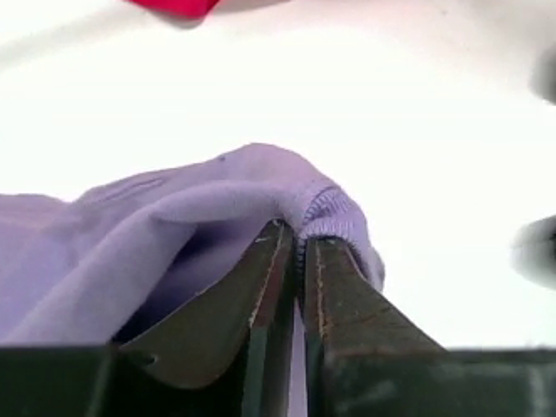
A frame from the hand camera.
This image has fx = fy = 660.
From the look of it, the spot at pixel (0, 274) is 0.276 m from the camera.
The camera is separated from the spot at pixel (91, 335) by 0.173 m.
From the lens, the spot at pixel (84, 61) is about 0.404 m away.
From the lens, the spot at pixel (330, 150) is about 0.423 m away.
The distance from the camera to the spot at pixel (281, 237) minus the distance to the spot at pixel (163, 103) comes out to -0.277 m.
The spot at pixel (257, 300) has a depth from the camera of 0.097 m.
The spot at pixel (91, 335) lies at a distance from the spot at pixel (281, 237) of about 0.069 m.
